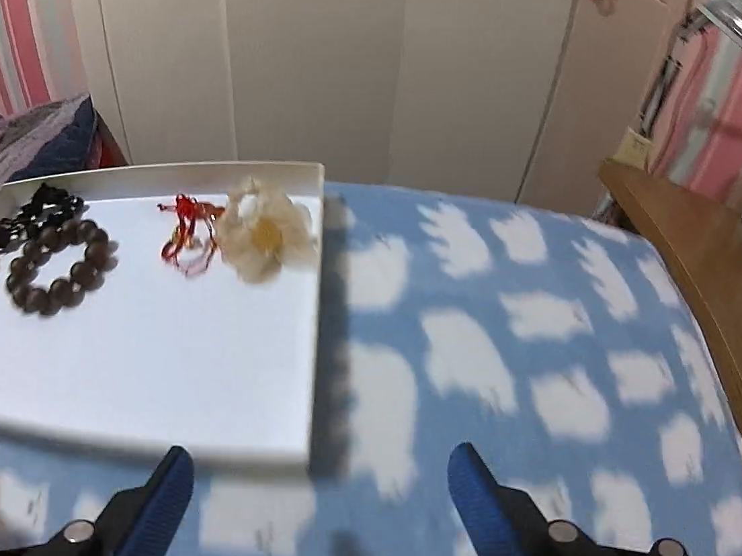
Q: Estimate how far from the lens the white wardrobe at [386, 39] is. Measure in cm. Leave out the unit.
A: 75.7
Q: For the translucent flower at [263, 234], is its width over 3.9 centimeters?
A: Yes.
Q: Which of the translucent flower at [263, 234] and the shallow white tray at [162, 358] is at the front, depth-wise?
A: shallow white tray
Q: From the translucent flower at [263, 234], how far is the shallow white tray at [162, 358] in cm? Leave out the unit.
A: 10.9
